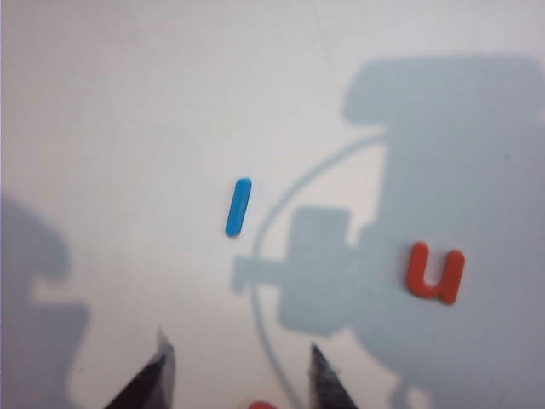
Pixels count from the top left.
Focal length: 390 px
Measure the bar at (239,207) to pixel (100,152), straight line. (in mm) 102 mm.
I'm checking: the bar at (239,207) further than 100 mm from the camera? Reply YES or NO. YES.
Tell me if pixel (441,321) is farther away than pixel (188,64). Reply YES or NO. NO.
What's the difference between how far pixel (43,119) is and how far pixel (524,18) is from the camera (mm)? 96 mm.
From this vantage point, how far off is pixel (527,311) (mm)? 166 mm.
